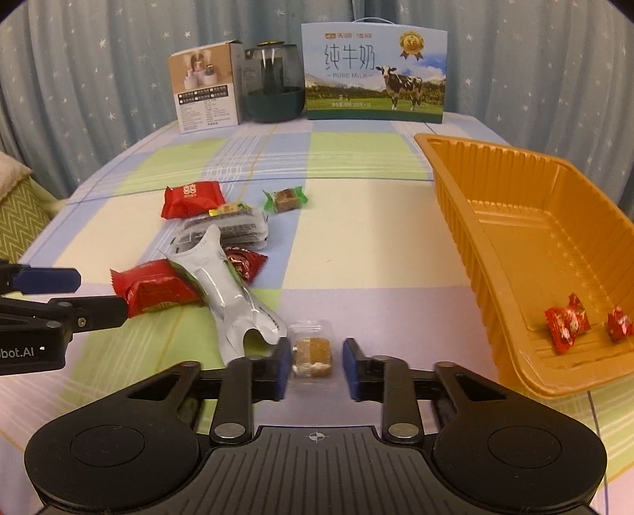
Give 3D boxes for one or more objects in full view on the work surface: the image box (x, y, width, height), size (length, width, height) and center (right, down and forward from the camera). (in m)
1. clear plastic snack packet: [288, 320, 44, 63]; [0.043, 0.024, 0.020]; [-0.003, 0.051, 0.165] m

